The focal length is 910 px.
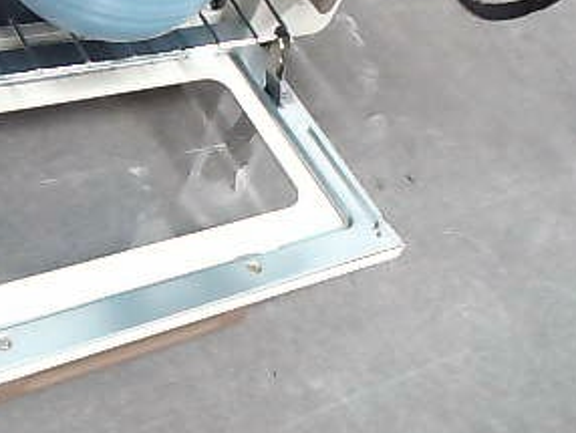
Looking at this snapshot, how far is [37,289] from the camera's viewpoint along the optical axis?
1.197ft

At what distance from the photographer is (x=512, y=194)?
1.938ft

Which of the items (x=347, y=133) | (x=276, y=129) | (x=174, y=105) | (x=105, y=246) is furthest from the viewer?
(x=347, y=133)

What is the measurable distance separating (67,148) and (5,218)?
60 mm

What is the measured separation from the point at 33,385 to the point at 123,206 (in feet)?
0.384

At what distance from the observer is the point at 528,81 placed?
0.675 meters

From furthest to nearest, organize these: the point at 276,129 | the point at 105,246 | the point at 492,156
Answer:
the point at 492,156, the point at 276,129, the point at 105,246

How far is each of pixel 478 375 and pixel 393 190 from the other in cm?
12.4

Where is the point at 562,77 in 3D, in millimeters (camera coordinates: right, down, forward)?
(196, -98, 695)

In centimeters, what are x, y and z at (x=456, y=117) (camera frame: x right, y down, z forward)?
(10.8, -6.3, 61.7)

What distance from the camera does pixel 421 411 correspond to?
456mm

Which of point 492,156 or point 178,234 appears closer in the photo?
point 178,234

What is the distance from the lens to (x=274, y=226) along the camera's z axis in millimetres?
439

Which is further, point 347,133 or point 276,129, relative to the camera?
point 347,133

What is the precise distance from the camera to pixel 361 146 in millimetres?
564

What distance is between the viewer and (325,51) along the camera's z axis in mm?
609

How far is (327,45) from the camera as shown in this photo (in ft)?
2.010

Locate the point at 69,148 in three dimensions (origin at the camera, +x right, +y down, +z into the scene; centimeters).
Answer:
(-11.4, -3.6, 47.3)

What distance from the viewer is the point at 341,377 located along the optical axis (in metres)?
0.449

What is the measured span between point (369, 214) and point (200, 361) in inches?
4.50

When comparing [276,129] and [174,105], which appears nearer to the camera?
[276,129]

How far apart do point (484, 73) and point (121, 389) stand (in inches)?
14.89

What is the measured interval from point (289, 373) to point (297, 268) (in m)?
0.053
